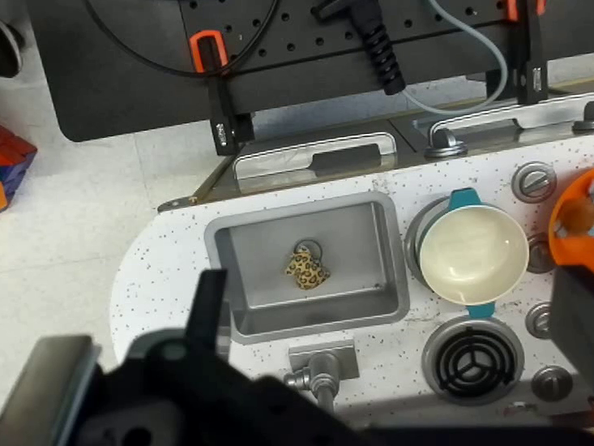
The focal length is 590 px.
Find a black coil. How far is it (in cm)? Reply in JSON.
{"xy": [476, 364], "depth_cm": 79.8}
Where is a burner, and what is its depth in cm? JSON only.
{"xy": [414, 247], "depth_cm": 76.9}
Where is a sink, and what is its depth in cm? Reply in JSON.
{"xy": [354, 251], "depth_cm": 87.0}
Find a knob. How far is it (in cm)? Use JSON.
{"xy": [540, 253], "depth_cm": 74.8}
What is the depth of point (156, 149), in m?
1.444
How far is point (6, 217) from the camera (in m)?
1.532
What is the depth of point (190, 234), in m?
0.824
